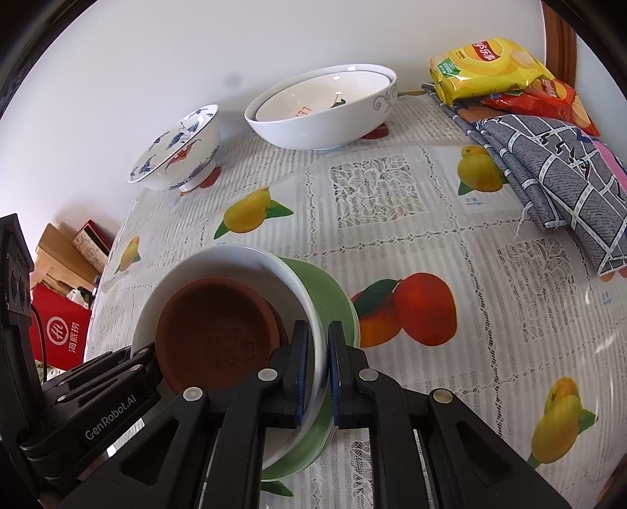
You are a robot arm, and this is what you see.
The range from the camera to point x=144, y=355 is 4 inches.
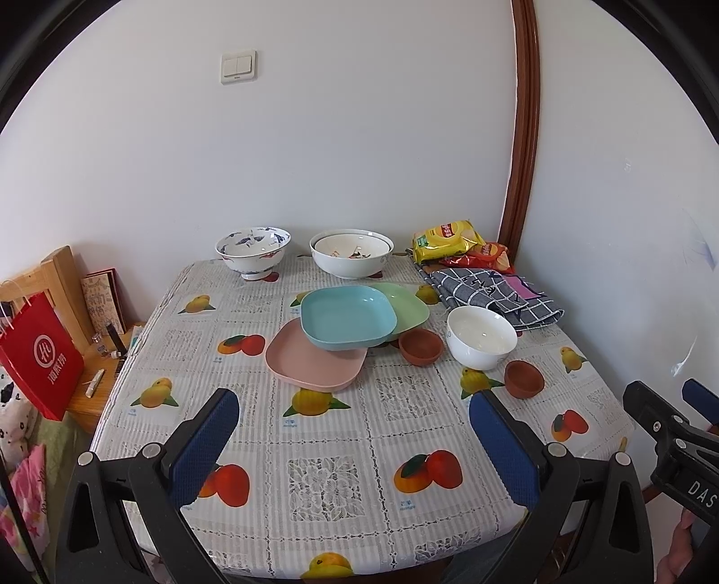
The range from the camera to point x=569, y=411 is 13 inches.
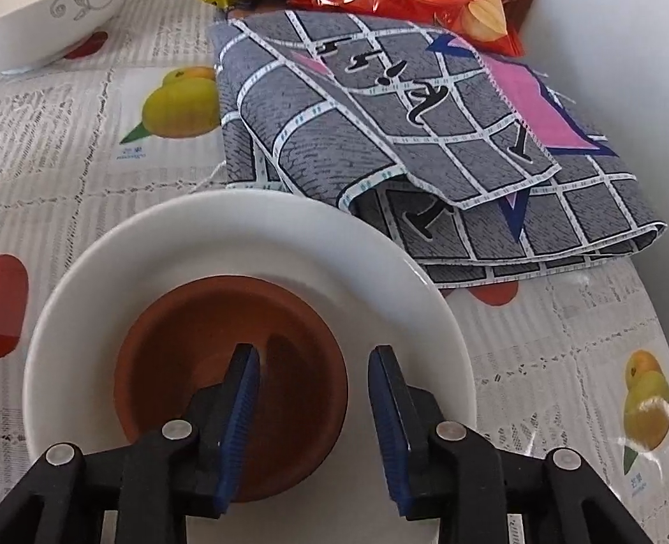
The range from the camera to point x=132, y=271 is 4 inches.
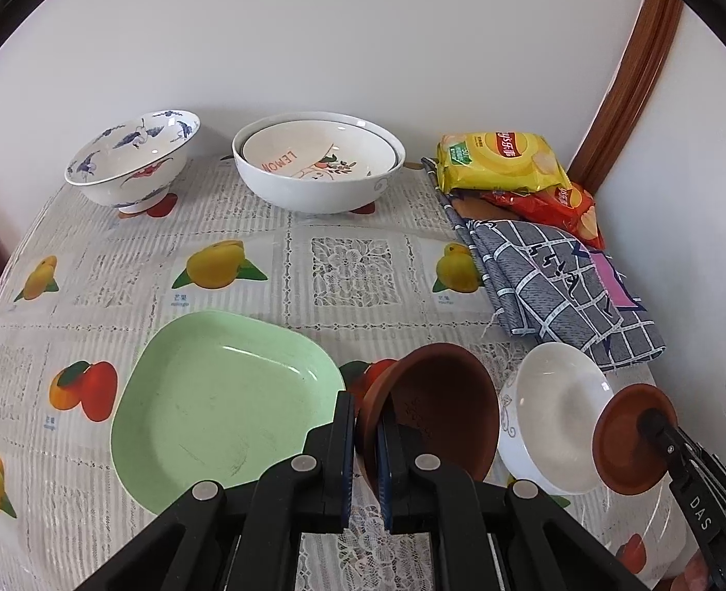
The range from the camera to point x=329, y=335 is 10 inches.
